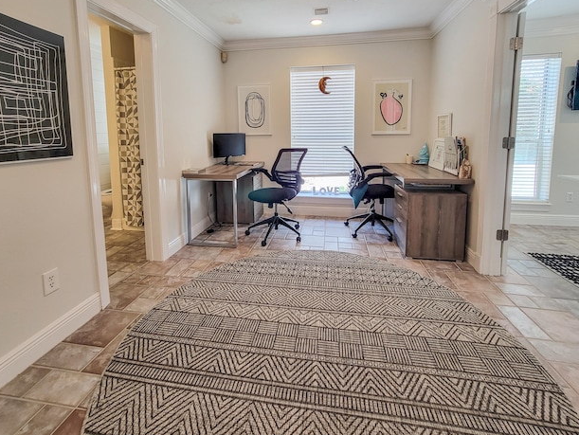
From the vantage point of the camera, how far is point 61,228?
2.11m

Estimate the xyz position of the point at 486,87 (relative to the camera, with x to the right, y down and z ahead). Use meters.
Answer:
(1.61, -1.06, 2.88)

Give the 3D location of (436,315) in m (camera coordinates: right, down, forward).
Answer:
(0.98, 0.65, 2.37)

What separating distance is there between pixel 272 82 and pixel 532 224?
4.00 m

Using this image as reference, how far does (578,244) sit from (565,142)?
137 cm

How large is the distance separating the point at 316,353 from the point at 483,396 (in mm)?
808

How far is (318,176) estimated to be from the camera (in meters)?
5.23

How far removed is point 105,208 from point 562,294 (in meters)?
5.71

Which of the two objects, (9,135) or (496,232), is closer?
(9,135)

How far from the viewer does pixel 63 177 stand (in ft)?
6.87

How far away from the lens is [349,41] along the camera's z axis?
15.4 feet

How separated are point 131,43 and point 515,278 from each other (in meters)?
4.74

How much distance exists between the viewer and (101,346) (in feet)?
6.78

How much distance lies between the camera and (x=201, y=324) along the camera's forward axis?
7.37 feet

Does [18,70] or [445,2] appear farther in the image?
[445,2]

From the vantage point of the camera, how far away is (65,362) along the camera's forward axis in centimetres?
192

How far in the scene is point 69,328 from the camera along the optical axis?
7.19 feet

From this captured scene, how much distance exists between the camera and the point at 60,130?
203cm

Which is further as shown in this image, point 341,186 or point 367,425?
point 341,186

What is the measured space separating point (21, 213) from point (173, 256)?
1.83 meters

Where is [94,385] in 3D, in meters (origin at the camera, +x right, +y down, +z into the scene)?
(-0.95, 0.81, 1.73)

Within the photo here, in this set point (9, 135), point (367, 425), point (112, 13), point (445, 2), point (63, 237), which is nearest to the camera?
point (367, 425)

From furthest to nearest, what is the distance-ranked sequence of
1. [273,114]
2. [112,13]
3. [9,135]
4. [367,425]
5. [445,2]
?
[273,114] → [445,2] → [112,13] → [9,135] → [367,425]
